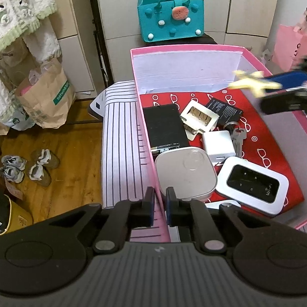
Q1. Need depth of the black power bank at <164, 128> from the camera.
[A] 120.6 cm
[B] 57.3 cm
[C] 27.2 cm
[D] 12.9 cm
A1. C

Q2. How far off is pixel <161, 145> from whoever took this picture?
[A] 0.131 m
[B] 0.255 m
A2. B

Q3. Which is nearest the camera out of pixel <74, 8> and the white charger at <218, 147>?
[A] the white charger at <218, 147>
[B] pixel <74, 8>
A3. A

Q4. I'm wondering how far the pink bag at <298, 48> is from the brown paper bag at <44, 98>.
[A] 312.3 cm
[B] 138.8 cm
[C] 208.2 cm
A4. B

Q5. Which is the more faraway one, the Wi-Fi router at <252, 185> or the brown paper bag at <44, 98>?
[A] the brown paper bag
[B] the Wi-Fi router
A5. A

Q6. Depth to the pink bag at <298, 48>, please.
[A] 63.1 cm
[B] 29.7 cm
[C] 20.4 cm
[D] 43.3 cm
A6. A

